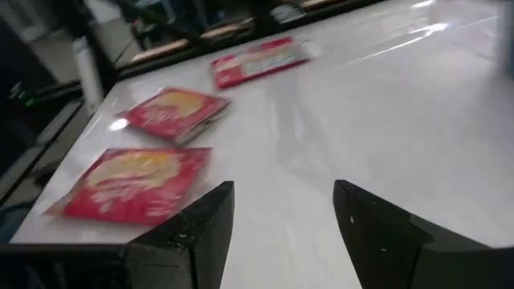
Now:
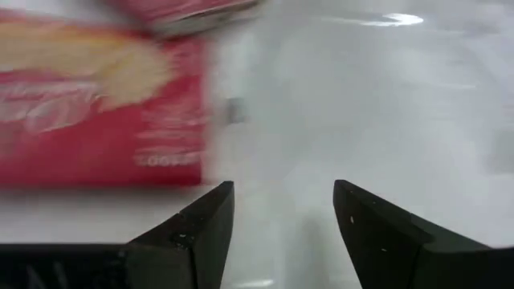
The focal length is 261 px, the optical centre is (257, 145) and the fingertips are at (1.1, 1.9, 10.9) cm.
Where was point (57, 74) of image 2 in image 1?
[135, 176]
